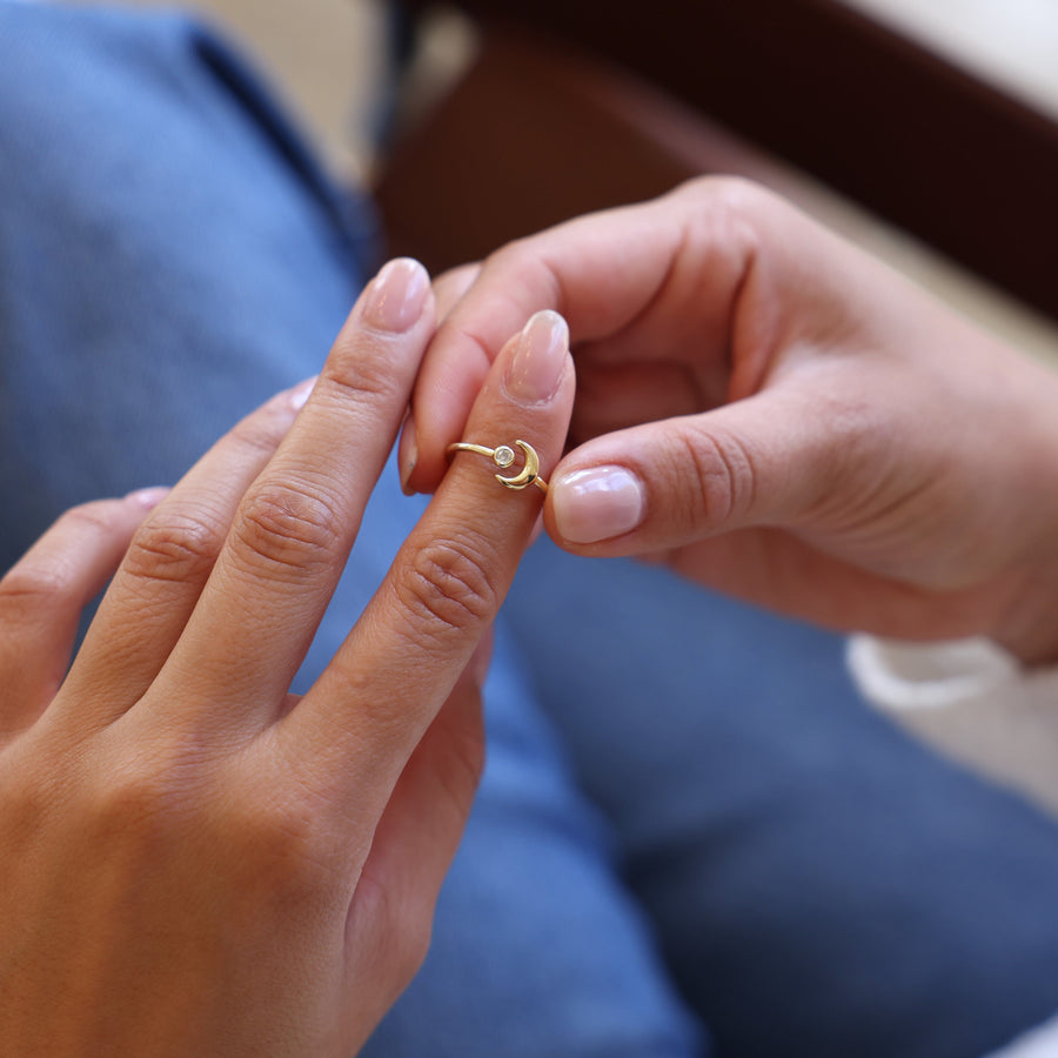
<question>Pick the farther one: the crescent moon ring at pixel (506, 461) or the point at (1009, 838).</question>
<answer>the point at (1009, 838)</answer>
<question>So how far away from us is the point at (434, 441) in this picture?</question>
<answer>23.7 centimetres</answer>
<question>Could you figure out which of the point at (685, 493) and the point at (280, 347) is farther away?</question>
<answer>the point at (280, 347)</answer>
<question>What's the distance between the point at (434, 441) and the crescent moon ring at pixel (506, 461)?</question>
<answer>1.6 centimetres</answer>
